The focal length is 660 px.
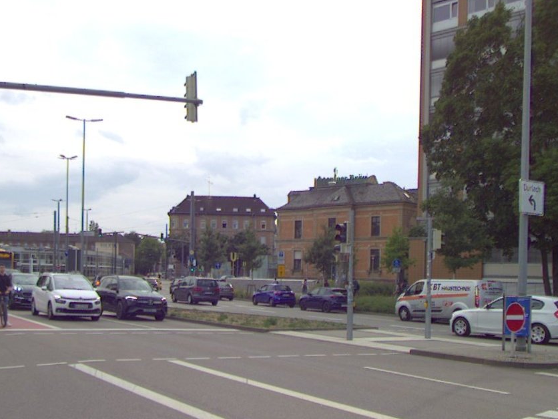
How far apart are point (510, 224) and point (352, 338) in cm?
2557

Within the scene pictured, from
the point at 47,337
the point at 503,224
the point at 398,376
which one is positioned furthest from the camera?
the point at 503,224

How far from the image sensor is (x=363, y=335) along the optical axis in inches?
761

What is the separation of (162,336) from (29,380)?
775 centimetres

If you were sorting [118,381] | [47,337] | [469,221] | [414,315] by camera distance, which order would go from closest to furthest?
[118,381]
[47,337]
[414,315]
[469,221]

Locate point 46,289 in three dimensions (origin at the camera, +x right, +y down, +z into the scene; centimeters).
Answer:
(-845, 275, 2309)

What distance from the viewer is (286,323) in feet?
72.9

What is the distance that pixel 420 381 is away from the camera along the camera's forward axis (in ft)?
34.1

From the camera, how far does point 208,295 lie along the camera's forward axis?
3992cm

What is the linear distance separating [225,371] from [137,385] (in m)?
2.07

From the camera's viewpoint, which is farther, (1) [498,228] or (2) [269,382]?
(1) [498,228]

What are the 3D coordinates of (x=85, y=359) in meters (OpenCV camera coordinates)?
(-3.34, 2.49, 10.99)

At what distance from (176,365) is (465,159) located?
99.3ft

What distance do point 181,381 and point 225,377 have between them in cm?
84

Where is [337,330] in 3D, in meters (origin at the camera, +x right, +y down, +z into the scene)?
(1.76, 3.63, 20.64)

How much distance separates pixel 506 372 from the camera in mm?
11981

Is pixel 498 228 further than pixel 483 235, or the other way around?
pixel 498 228

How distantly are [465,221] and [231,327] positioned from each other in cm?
1588

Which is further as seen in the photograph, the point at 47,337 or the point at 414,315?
the point at 414,315

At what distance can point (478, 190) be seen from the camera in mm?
38972

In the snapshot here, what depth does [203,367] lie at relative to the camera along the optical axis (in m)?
10.7

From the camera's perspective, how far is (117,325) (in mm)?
19743

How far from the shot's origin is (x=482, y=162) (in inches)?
1419
